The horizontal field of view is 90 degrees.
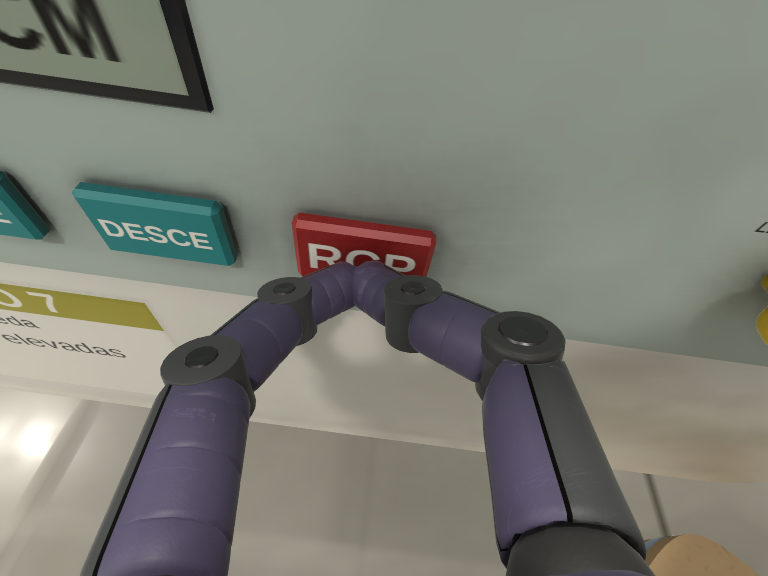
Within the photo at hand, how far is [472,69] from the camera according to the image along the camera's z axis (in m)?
0.09

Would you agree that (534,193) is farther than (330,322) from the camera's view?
No

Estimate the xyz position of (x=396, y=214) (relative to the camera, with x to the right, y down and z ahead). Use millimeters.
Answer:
(4, -25, 131)

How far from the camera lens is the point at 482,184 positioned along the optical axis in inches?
4.66

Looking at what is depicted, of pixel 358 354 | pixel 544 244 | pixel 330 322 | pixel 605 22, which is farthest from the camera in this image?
pixel 358 354

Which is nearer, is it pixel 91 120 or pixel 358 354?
pixel 91 120

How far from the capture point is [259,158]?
0.390 ft

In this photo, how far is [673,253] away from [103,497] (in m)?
0.94

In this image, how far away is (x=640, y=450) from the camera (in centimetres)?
29.6

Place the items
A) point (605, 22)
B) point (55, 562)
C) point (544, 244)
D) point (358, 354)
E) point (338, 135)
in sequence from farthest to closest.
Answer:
point (55, 562) > point (358, 354) > point (544, 244) > point (338, 135) > point (605, 22)

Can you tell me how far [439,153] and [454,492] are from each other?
2.667 ft

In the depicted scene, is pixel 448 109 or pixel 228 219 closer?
pixel 448 109

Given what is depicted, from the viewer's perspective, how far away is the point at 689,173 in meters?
0.11

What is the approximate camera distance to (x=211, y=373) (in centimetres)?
8.4

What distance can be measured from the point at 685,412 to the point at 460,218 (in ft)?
0.70

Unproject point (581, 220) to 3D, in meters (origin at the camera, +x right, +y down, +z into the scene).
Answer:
(0.065, -0.022, 0.125)

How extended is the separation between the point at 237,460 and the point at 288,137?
0.283 ft

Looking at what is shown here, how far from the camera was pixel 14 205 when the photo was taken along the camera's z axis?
137 millimetres

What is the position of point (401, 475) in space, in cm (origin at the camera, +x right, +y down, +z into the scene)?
(3.6, 38.4, 78.5)

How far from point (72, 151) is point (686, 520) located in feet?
3.63

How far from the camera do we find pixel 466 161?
4.43 inches

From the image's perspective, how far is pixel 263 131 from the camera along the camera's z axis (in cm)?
11.1

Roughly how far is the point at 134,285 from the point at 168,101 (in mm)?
112
